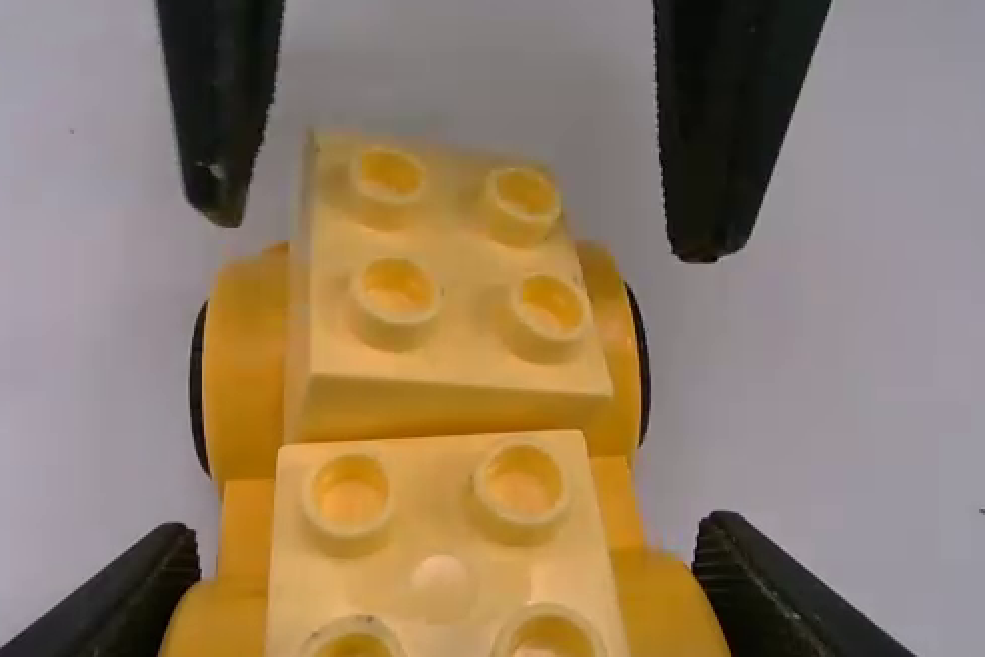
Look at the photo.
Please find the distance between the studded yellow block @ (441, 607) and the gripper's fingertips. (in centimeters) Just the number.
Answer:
2.6
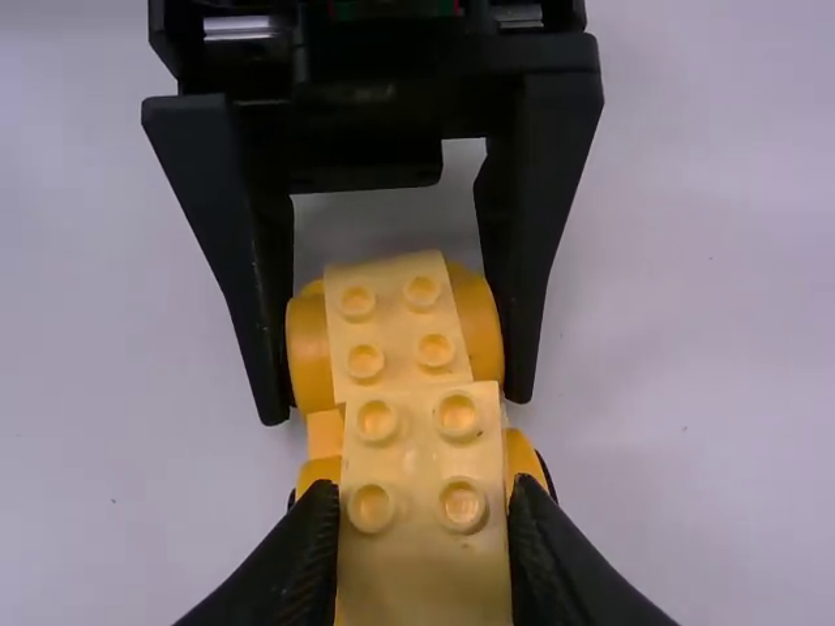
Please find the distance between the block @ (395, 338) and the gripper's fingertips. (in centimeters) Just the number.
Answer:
4.0
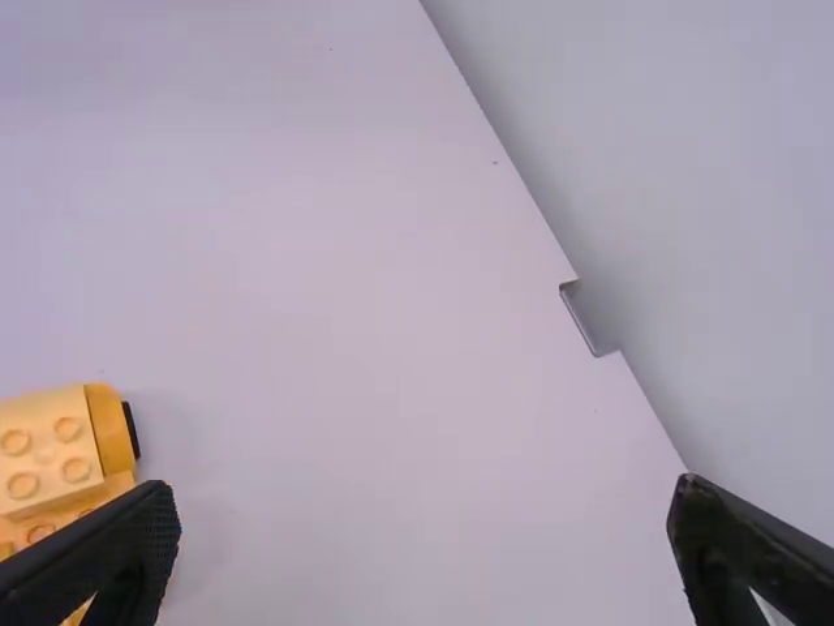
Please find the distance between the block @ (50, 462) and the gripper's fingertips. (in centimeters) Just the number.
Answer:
16.4
